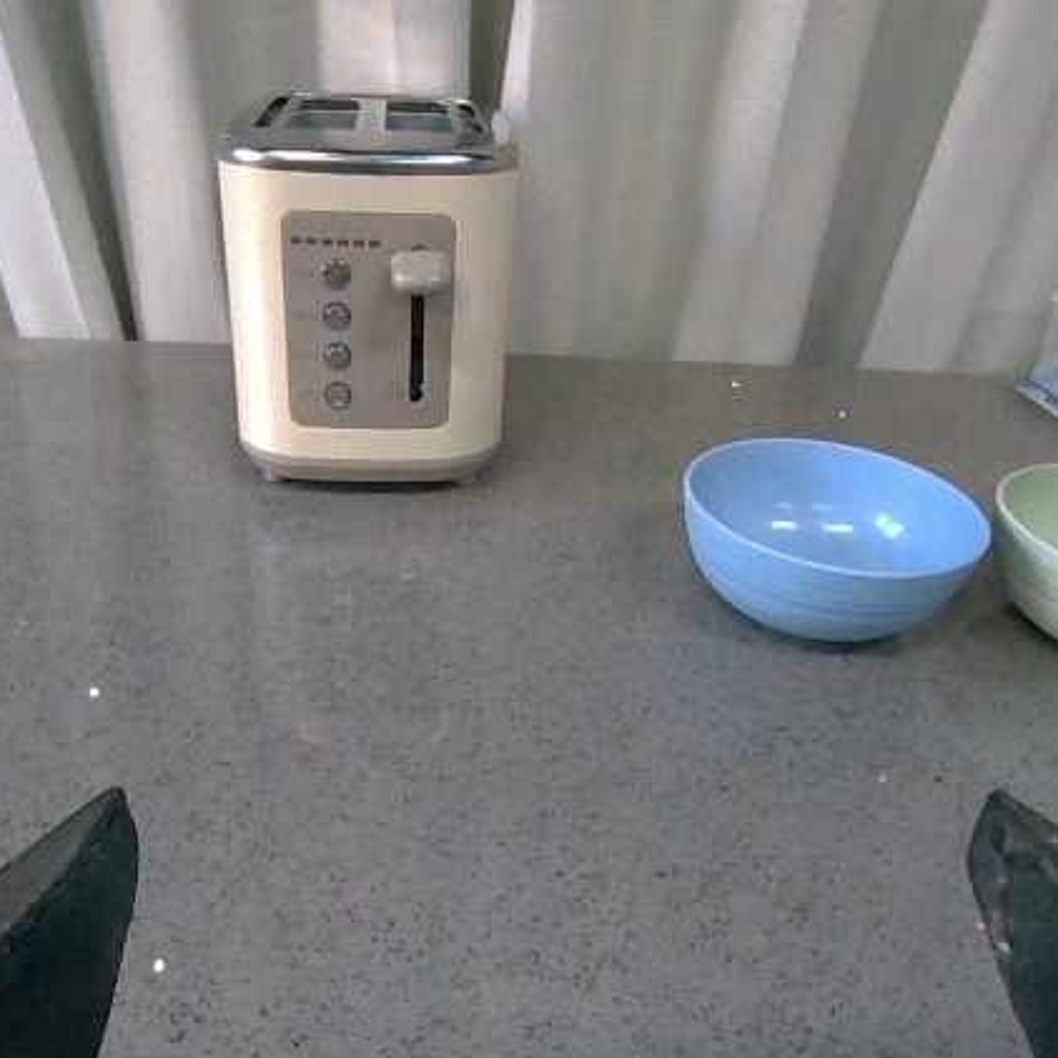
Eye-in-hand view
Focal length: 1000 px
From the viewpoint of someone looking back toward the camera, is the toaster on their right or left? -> right
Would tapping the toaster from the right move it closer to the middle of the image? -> no
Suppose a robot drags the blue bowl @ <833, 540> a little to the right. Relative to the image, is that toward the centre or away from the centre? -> away from the centre
